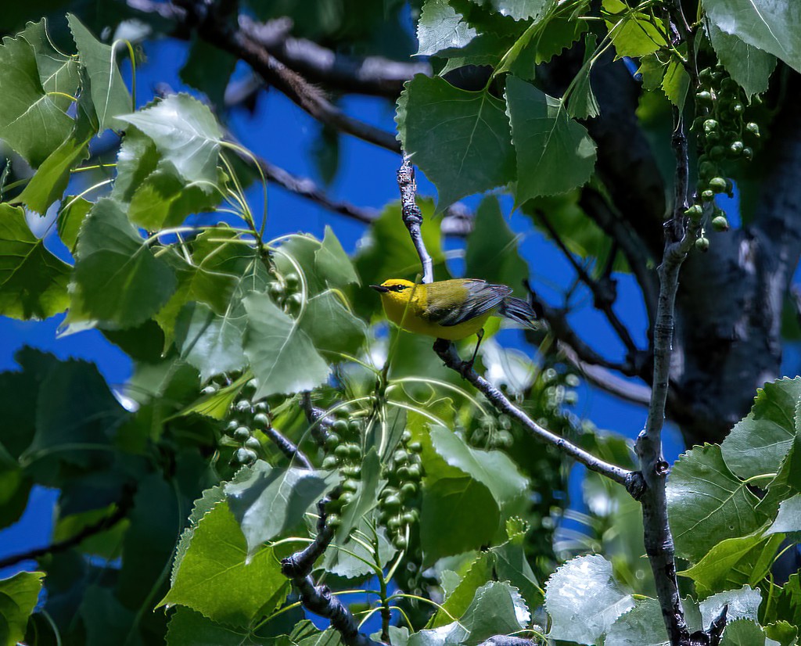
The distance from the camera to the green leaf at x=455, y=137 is 81.4 cm.
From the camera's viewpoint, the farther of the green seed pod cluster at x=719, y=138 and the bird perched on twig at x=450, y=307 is the bird perched on twig.
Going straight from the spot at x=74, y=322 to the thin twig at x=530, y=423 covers 30.3 cm.
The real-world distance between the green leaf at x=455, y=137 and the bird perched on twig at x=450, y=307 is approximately 20.8 cm.
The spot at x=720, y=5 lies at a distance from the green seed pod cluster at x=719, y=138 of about 7.6 cm.
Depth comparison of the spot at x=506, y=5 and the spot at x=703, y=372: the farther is the spot at x=703, y=372.
